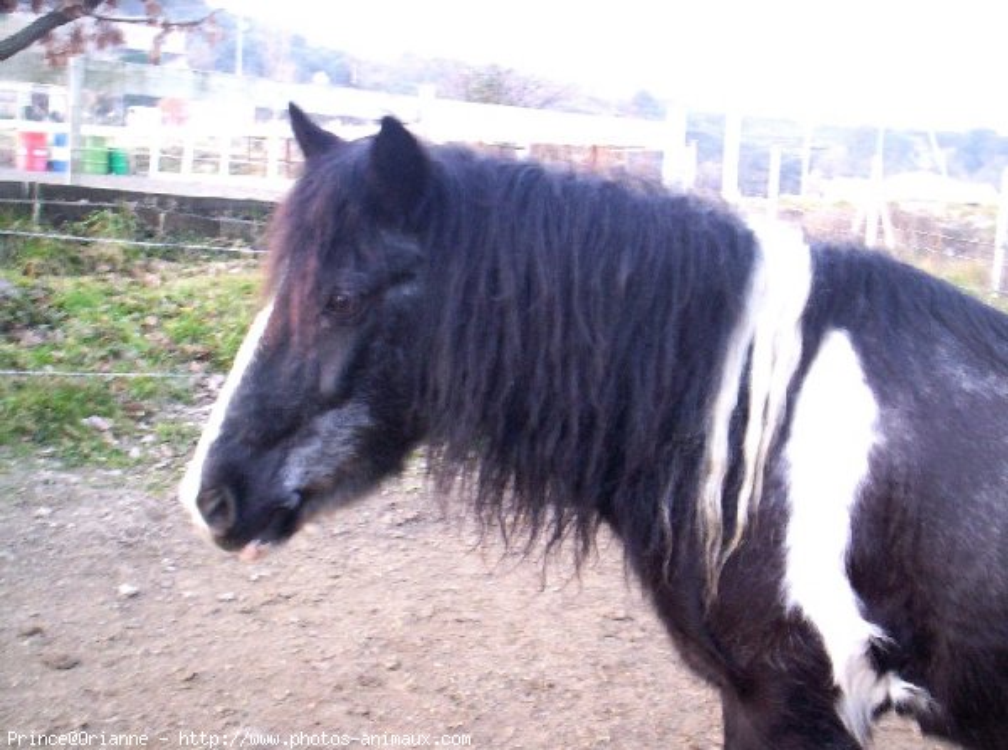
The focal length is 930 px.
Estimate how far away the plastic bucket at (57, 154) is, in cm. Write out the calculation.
Opposite edges: (60, 131), (58, 172)
Physical size ≈ 40.3 cm
Size in the image = sqrt((60 - 58)^2 + (172 - 131)^2) = 41 px
Distance = focal length * physical size / size in the image = 930 * 40.3 / 41 = 914.1 cm
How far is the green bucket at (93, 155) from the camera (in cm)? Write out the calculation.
Opposite edges: (95, 135), (95, 174)
Physical size ≈ 37.3 cm
Size in the image = 174 - 135 = 39 px
Distance = focal length * physical size / size in the image = 930 * 37.3 / 39 = 889.5 cm
